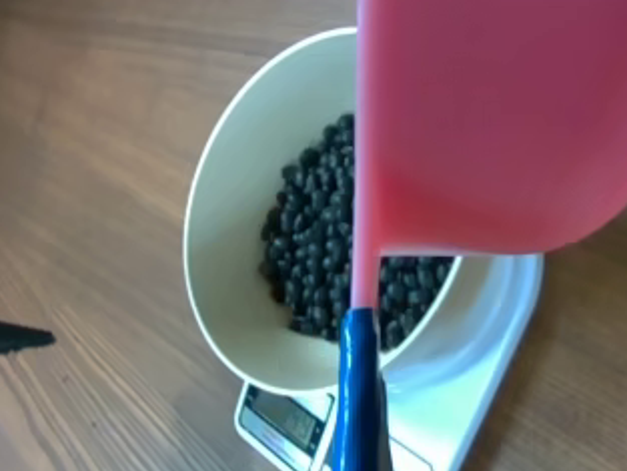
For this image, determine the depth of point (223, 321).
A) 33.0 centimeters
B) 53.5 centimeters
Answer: A) 33.0 centimeters
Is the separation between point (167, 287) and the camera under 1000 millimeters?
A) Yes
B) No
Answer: A) Yes
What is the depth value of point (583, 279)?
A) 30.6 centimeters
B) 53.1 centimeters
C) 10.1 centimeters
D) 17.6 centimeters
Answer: A) 30.6 centimeters
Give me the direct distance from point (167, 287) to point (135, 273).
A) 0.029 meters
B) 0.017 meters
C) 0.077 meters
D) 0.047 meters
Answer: D) 0.047 meters
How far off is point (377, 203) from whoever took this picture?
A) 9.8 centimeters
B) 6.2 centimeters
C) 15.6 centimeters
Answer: A) 9.8 centimeters
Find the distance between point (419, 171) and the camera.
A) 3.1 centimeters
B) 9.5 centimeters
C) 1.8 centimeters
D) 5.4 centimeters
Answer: B) 9.5 centimeters
